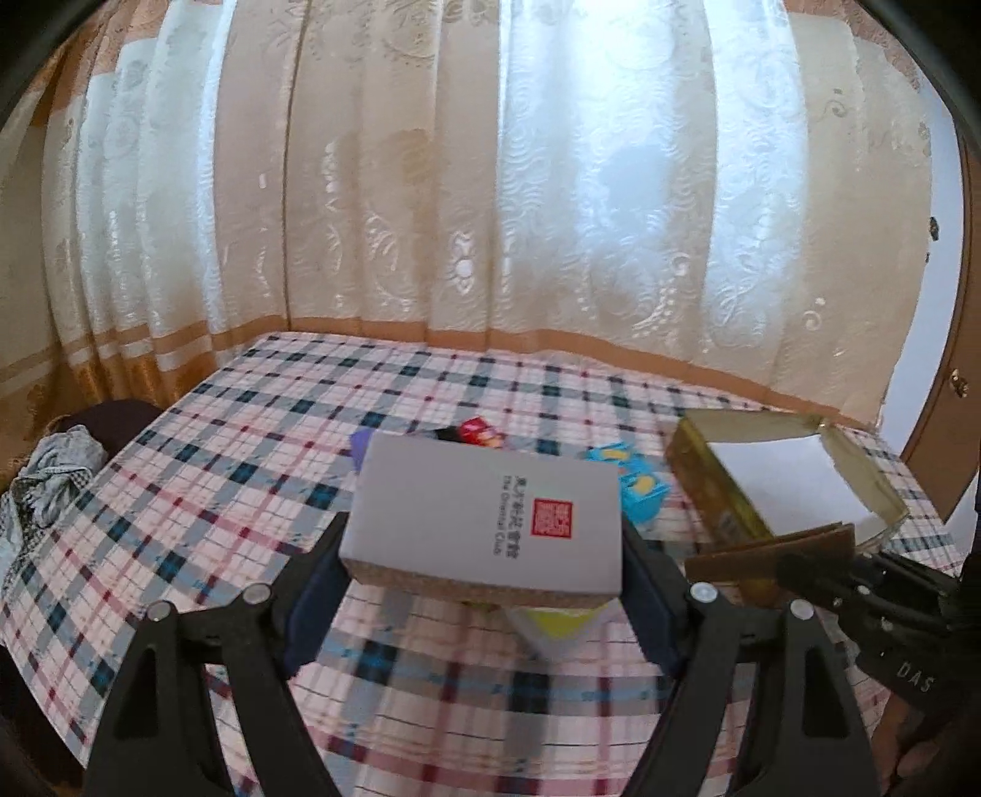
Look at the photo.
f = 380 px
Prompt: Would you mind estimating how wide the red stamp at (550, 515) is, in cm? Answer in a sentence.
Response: Side to side, the width of the red stamp at (550, 515) is about 1.1 cm.

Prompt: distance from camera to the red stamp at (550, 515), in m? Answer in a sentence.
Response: The camera is separated from the red stamp at (550, 515) by 0.097 m.

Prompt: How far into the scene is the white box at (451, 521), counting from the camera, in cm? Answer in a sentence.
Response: The white box at (451, 521) appears at a camera distance of 9.5 cm.

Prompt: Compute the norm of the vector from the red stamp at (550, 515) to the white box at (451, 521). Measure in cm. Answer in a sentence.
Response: Measured point to point, the red stamp at (550, 515) and the white box at (451, 521) are 2.6 cm apart.

